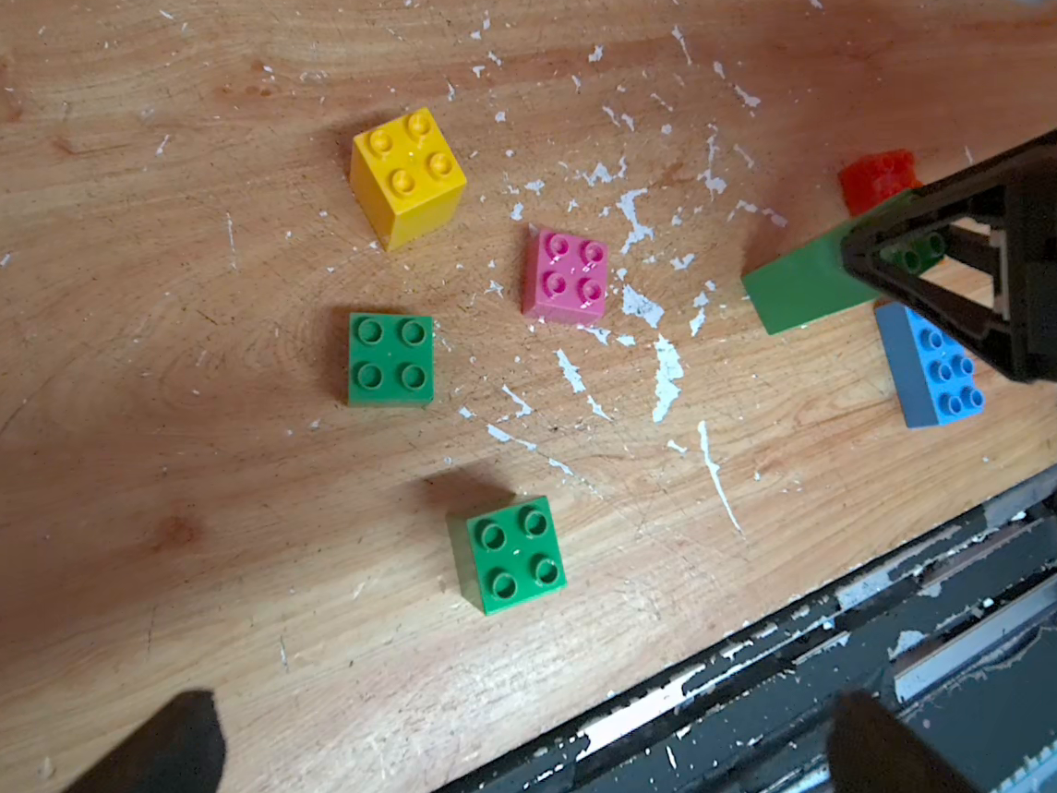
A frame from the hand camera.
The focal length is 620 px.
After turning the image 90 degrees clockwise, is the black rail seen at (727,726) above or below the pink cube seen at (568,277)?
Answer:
Below
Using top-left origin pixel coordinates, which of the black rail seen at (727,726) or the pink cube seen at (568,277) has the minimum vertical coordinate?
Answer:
The pink cube
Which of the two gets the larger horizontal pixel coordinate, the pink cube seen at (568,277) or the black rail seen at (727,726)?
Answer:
The black rail
